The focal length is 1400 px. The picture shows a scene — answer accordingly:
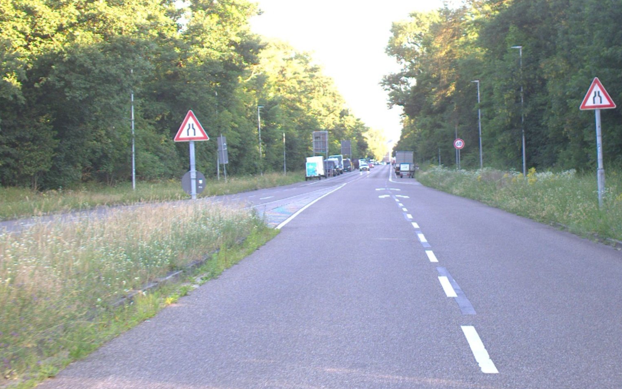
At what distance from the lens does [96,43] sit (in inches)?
2852

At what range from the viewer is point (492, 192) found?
57.4 meters

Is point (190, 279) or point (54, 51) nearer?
point (190, 279)

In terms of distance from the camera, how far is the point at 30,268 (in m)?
12.3

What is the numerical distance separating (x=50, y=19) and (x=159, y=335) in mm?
61728

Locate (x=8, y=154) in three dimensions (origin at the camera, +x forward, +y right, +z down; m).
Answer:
(77.95, -16.74, -2.20)

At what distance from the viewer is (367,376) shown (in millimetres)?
10168

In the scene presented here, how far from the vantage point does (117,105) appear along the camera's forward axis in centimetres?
7608

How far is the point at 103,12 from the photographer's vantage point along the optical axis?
7342 centimetres

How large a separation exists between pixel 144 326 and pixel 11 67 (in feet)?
185

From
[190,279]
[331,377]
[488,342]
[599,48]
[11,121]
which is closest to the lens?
[331,377]

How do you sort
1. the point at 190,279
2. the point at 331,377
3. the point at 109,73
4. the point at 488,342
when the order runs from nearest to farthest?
the point at 331,377 < the point at 488,342 < the point at 190,279 < the point at 109,73

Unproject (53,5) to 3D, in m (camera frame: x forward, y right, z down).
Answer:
(70.91, -13.01, -9.45)

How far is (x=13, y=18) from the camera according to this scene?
7278 cm

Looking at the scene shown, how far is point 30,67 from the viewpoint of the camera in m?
67.5

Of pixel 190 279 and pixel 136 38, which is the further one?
pixel 136 38

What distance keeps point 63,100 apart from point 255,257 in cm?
5625

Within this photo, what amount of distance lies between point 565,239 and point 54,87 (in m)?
52.1

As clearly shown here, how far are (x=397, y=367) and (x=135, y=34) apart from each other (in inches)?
2595

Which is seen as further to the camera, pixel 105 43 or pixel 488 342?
pixel 105 43

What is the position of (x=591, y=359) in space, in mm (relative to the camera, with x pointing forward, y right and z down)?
(11294, 2253, 1316)

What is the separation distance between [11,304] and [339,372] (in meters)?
2.58

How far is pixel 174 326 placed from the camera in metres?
13.6
